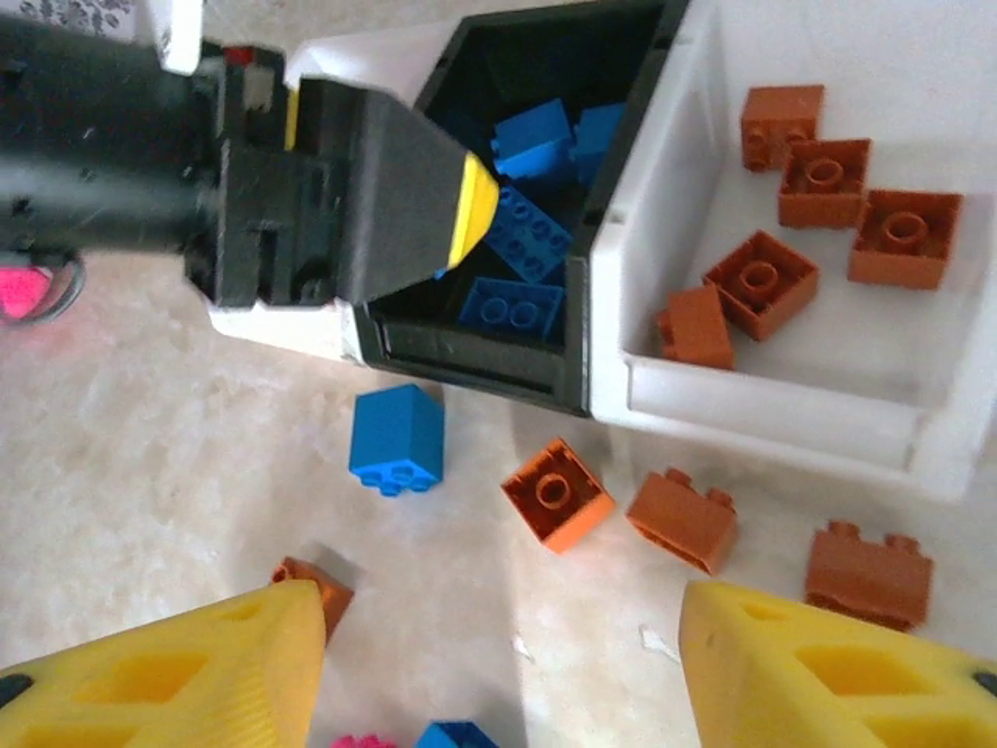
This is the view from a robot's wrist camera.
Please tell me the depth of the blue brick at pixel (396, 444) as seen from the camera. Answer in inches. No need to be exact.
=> ~11 inches
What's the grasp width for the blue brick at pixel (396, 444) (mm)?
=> ~42 millimetres
